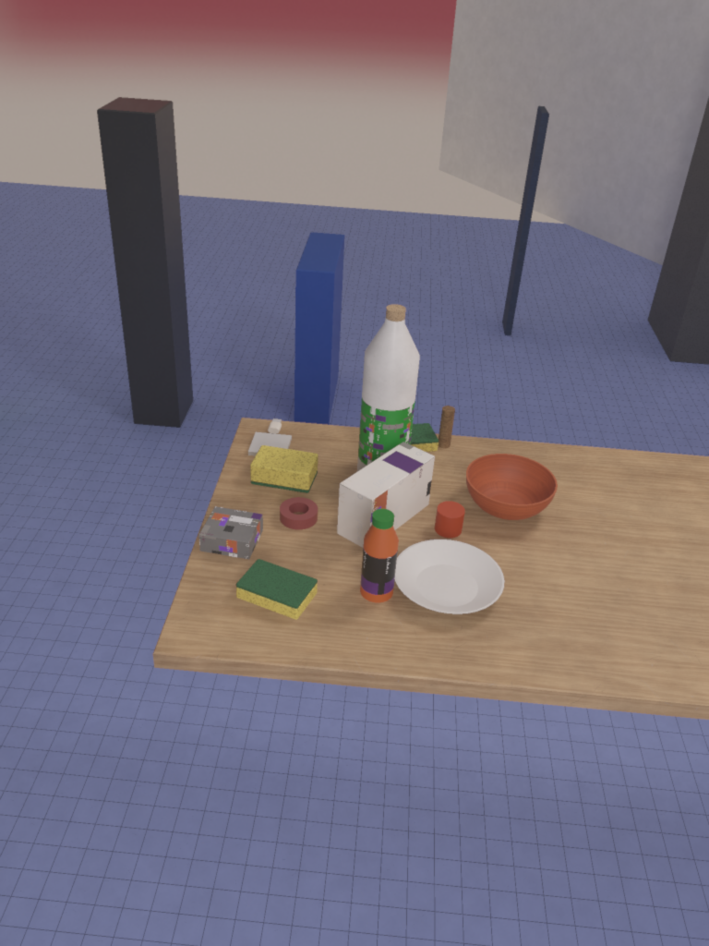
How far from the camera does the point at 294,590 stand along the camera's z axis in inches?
44.59

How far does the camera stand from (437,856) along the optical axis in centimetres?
173.7

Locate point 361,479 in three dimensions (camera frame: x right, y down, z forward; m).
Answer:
(0.011, 0.009, 1.241)

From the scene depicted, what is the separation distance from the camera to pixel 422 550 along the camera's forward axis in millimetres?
1233

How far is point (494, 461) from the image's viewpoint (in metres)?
1.40

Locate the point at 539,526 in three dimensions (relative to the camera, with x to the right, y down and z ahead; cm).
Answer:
(30.2, 8.7, 132.8)

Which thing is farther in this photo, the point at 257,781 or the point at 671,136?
the point at 671,136

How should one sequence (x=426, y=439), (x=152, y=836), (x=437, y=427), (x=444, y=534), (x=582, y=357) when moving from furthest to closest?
1. (x=582, y=357)
2. (x=437, y=427)
3. (x=152, y=836)
4. (x=426, y=439)
5. (x=444, y=534)

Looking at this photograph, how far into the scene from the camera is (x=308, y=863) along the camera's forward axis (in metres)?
1.71

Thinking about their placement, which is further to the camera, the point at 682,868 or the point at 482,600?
the point at 682,868

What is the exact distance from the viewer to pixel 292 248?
482.1 centimetres

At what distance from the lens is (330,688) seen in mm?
2099

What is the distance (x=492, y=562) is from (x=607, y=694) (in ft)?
0.84

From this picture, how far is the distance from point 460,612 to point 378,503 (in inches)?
8.15

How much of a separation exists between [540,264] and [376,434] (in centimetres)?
382.8

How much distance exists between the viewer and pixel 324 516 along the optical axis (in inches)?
51.91

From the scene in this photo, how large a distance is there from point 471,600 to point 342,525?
23.6 centimetres
